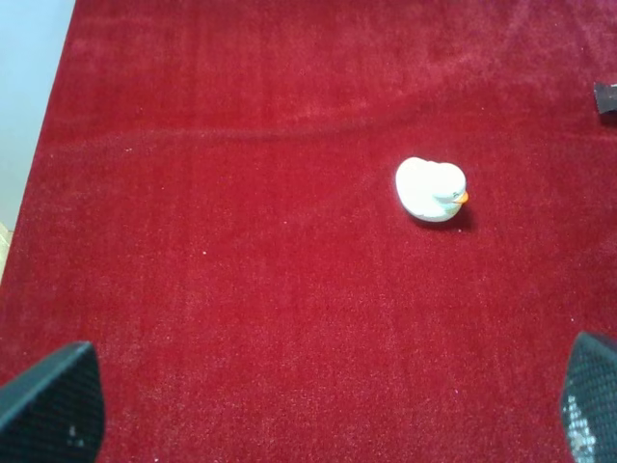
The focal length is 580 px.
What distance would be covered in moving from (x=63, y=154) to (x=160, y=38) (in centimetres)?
13.8

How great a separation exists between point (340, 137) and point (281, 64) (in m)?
0.090

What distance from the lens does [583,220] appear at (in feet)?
1.393

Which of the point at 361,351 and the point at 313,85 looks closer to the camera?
the point at 361,351

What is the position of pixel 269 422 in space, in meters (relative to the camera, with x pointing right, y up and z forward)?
(-0.023, -0.115, 0.348)

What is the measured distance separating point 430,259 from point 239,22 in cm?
27.3

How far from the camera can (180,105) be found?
1.530 feet

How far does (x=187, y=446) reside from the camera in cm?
34.1

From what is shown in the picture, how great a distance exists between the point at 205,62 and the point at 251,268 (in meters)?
0.197

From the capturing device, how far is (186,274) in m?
0.391

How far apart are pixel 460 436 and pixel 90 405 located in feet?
0.954

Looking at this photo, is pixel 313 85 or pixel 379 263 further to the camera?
pixel 313 85

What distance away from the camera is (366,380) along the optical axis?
0.363m

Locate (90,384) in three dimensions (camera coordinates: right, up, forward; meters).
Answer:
(-0.039, -0.028, 0.105)

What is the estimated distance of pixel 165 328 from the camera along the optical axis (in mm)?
372

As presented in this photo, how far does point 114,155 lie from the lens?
17.29 inches

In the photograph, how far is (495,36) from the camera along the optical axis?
51.6 centimetres

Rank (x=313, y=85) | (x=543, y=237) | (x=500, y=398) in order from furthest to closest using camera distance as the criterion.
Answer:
(x=313, y=85) > (x=543, y=237) > (x=500, y=398)

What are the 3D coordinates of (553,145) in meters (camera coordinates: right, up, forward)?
(0.190, 0.064, 0.456)

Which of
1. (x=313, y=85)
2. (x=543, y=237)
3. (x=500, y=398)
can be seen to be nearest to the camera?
(x=500, y=398)

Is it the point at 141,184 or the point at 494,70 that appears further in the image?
the point at 494,70

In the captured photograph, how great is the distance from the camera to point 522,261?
0.406 metres

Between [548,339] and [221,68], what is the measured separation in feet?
1.060
